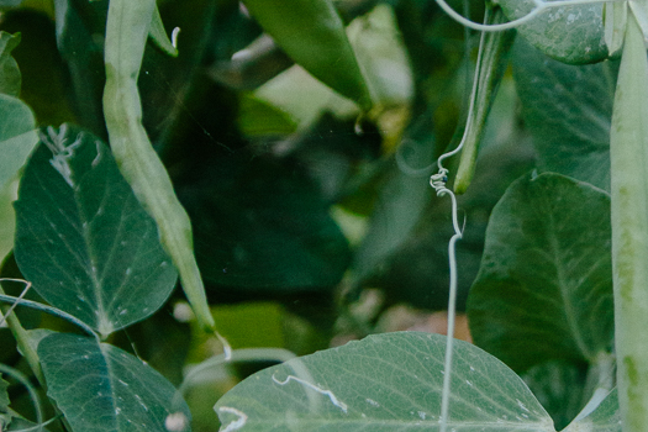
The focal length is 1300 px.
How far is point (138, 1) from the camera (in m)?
0.186
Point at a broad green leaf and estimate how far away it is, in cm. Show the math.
Position in the image: (390, 411)
Edge pixels: (216, 407), (548, 419)
Size in the image = sqrt((548 - 216)^2 + (419 - 407)^2) = 332 px
Real size: about 4.5 cm
Depth = focal length * real size / size in the image = 1300 * 4.5 / 332 = 17.6 cm
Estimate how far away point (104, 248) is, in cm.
20.3
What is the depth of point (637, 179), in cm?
16.9
